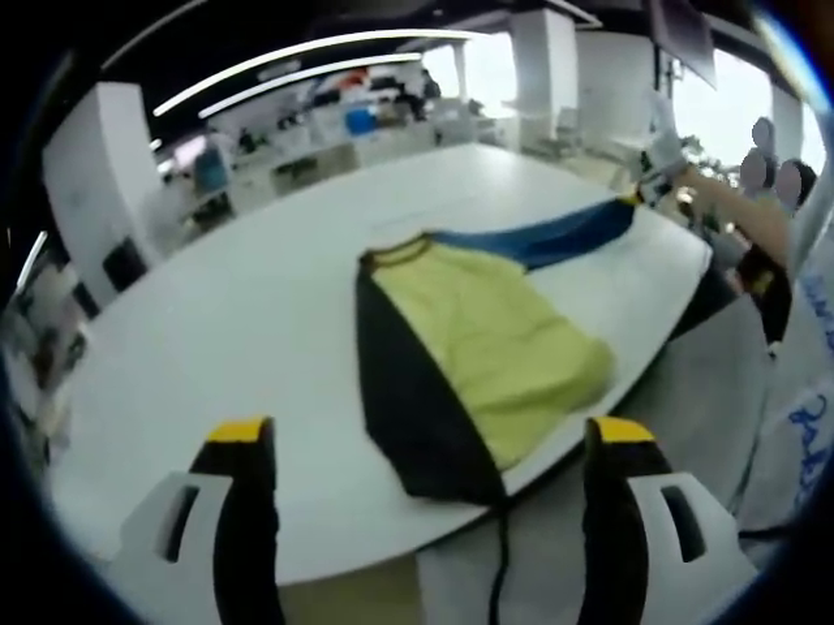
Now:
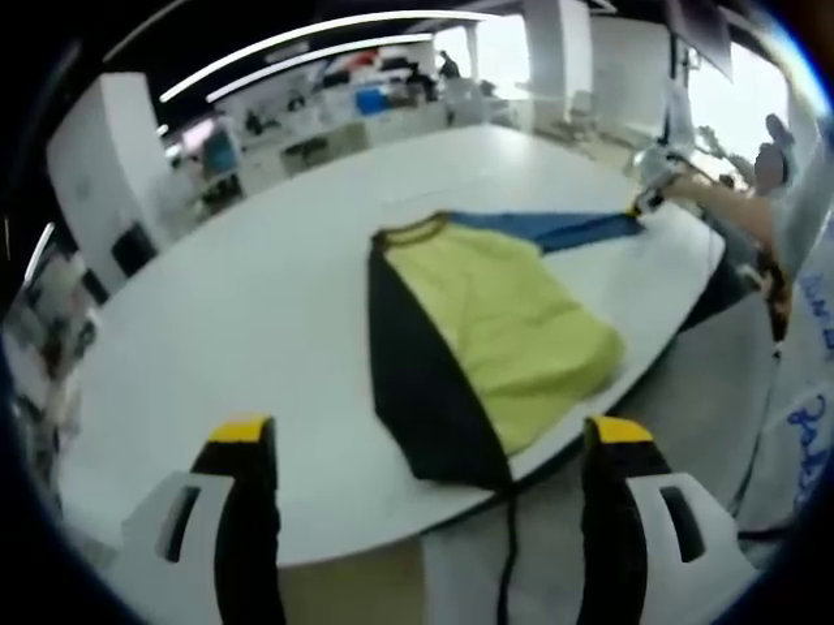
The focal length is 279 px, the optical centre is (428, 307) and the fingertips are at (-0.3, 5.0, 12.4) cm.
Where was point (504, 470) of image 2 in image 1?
[498, 485]
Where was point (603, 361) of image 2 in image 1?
[593, 373]
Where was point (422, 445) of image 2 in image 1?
[414, 462]
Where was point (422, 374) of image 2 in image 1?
[412, 392]
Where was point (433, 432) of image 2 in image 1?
[424, 449]
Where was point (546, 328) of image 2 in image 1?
[533, 344]
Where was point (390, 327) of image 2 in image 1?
[378, 346]
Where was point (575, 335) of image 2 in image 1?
[562, 349]
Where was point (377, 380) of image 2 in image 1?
[367, 399]
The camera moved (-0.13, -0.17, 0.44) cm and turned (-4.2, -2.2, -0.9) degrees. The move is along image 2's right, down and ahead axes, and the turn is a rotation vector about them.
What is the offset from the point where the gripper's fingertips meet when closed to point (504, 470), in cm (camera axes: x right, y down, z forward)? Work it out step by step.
Match in image 1: (498, 485)
Lens distortion: too large to triangulate
Estimated depth ≈ 22.3 cm
Right of the camera ≈ 7.2 cm
Down from the camera ≈ 15.4 cm
Offset = (right, down, depth) − fingertips = (7.2, 15.4, 22.3) − (-0.3, 5.0, 12.4) = (7.5, 10.4, 9.9) cm
Between the fingers? no
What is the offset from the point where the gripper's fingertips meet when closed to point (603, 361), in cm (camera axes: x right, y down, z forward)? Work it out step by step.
Match in image 1: (593, 373)
Lens distortion: too large to triangulate
Estimated depth ≈ 26.3 cm
Right of the camera ≈ 19.6 cm
Down from the camera ≈ 6.0 cm
Offset = (right, down, depth) − fingertips = (19.6, 6.0, 26.3) − (-0.3, 5.0, 12.4) = (19.9, 1.0, 13.9) cm
Between the fingers? no
